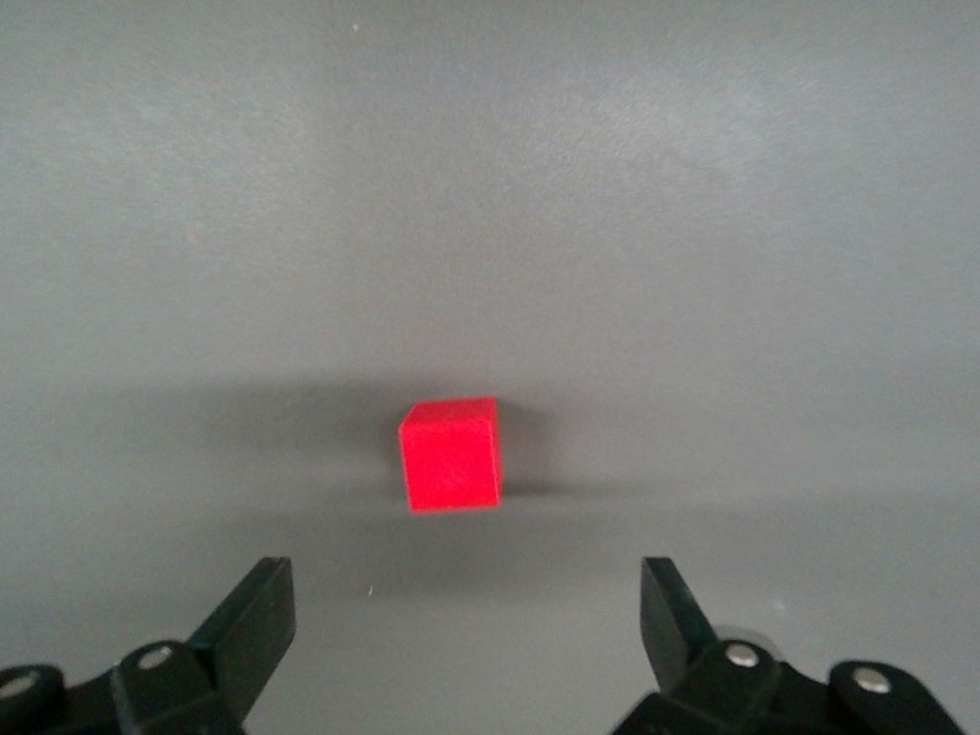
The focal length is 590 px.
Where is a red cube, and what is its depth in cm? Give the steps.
Location: (450, 440)
Edge pixels: (403, 459), (499, 451)
Size in pixels = sqrt((499 - 403)^2 + (459 - 451)^2) = 96 px
Physical size: about 3.5 cm
Distance = focal length * physical size / size in pixels = 590 * 3.5 / 96 = 21.5 cm
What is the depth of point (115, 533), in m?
0.27
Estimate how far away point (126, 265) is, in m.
0.25
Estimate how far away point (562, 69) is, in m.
0.23
